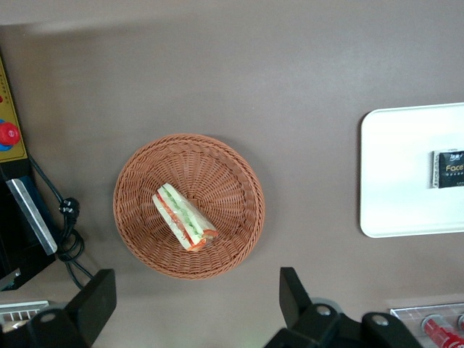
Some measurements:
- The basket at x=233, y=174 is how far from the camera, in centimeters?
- 56.7 centimeters
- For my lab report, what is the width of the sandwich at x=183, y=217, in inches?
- 2.4 inches
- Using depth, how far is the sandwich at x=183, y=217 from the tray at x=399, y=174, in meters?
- 0.444 meters
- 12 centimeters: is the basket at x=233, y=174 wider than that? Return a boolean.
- true
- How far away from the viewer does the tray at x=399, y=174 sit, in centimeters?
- 57.4 centimeters
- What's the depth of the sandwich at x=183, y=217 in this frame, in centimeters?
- 50.6 centimeters
